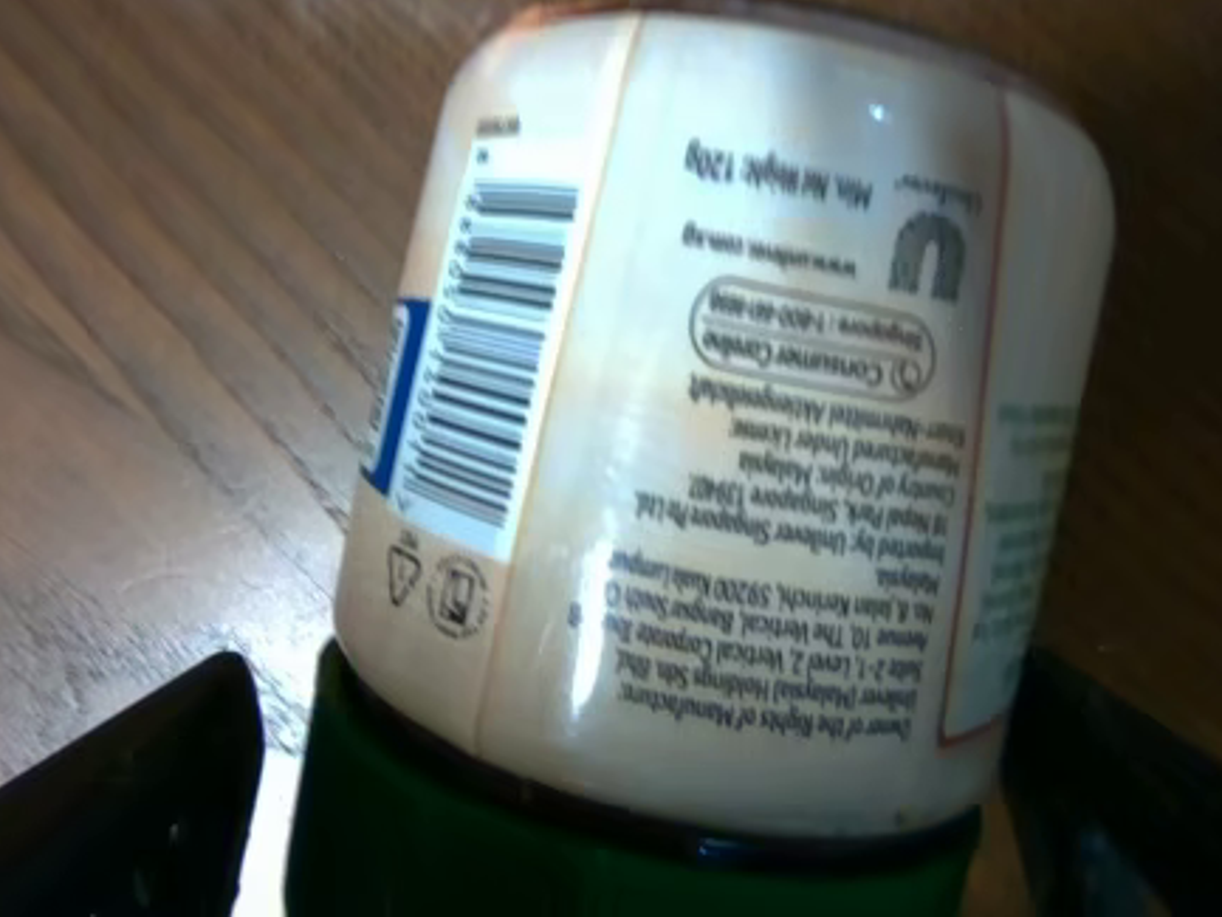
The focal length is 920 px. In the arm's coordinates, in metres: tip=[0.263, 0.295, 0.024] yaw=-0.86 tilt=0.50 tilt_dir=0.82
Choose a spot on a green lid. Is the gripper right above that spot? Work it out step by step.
Green lid: at (413, 845)
Spot straight below the gripper: (618, 741)
Error right in the image ≈ -0.013 m
Error up in the image ≈ 0.000 m
Image right, in the arm's axes = (cos(yaw), sin(yaw)) = (cos(-0.86), sin(-0.86)) = (0.652, -0.758)
Image up, in the arm's axes = (-sin(yaw), cos(yaw)) = (0.758, 0.652)
Move = error right * image right + error up * image up = -0.013 * (0.652, -0.758) + 0.000 * (0.758, 0.652) = (-0.008, 0.010) m
Target = tip + move = (0.263, 0.295) + (-0.008, 0.010) = (0.255, 0.305) m
Length of the move = sqrt((-0.008)^2 + 0.010^2) = 0.013 m
Lined up (within 0.02 m)? 0.013 < 0.02, so yes
